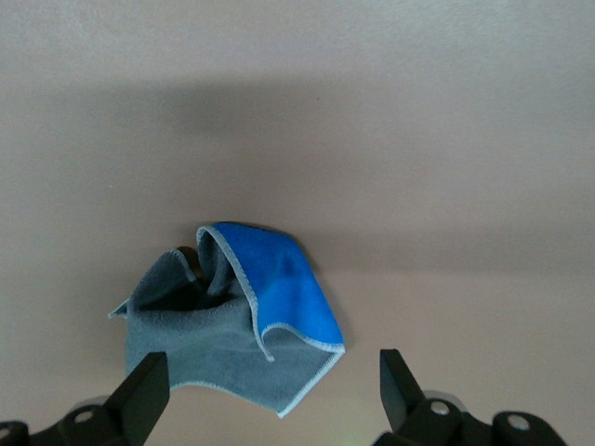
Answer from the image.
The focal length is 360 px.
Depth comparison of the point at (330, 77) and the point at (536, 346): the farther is the point at (536, 346).
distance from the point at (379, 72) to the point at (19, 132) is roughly 24.3 cm
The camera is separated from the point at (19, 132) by 24.5 cm.
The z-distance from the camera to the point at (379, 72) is 20.7 cm.
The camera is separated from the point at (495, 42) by 19.5 cm.
